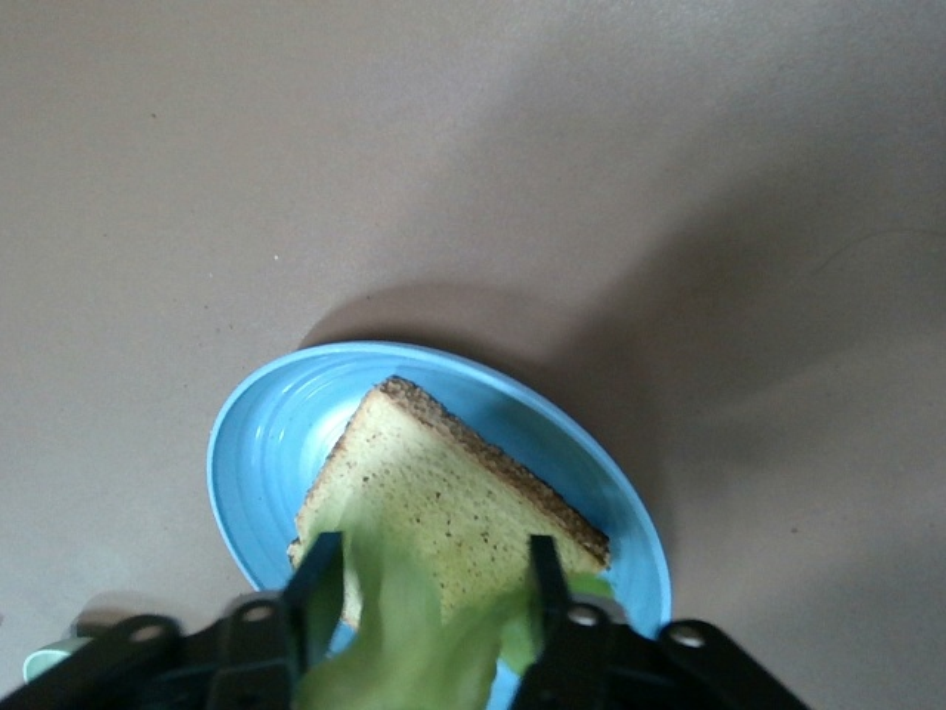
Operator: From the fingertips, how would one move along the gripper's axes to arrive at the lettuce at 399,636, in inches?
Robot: left: 0.4in, down: 0.5in, back: 0.5in
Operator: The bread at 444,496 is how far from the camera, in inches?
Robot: 8.4in
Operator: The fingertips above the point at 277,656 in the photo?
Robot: yes
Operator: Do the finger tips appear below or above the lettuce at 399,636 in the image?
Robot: above
